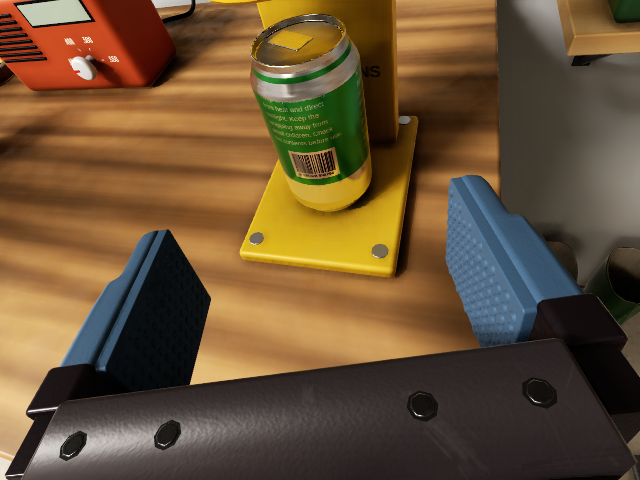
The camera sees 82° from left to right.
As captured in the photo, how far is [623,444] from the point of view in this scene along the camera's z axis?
0.162 ft

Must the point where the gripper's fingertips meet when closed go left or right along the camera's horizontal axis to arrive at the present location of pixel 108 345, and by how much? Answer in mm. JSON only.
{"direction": "left", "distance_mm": 50}

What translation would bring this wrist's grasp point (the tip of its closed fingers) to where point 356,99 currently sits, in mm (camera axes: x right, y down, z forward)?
(23, -85, 84)

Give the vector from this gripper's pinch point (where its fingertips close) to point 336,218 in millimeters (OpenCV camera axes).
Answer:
(14, -19, 151)

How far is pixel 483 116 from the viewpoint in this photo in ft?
1.086

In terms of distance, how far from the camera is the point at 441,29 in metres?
0.425

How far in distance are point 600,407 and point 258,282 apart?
24.0 centimetres

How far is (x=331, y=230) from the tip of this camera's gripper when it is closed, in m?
0.146

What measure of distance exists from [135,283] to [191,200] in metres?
0.251

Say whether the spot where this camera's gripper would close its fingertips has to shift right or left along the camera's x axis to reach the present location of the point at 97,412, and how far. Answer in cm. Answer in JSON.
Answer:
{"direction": "left", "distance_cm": 4.0}

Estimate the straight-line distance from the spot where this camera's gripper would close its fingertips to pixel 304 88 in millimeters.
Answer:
104

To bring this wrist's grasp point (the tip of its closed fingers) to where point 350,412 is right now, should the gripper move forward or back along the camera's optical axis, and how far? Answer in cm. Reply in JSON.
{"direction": "back", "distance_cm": 7.2}

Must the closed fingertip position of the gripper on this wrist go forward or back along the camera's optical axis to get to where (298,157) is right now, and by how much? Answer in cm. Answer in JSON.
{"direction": "forward", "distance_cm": 10.3}

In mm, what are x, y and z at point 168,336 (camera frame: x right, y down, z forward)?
(-47, 30, 113)

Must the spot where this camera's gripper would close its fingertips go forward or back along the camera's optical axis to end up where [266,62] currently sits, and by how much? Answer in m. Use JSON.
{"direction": "forward", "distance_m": 0.069}

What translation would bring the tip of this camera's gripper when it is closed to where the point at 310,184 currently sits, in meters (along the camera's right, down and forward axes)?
(-0.005, -0.040, 0.122)

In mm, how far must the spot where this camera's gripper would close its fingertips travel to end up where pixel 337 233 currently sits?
143

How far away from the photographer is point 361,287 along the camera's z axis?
10.16 inches

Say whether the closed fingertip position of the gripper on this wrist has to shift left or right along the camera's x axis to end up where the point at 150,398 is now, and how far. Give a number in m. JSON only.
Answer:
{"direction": "left", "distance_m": 0.030}

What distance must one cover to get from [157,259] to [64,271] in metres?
0.273
